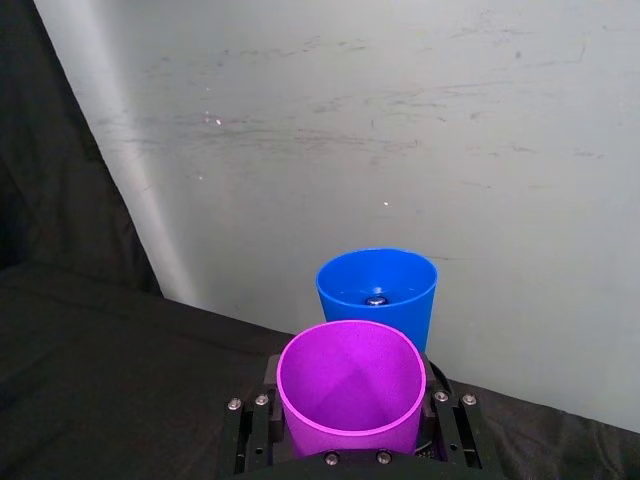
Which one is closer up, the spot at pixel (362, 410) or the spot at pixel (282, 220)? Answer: The spot at pixel (362, 410) is nearer the lens.
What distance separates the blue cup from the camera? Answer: 0.233 meters.
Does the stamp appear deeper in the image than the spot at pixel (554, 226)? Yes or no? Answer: I don't see the stamp anywhere in the frame.
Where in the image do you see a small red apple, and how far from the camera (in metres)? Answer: I don't see the small red apple anywhere in the frame.
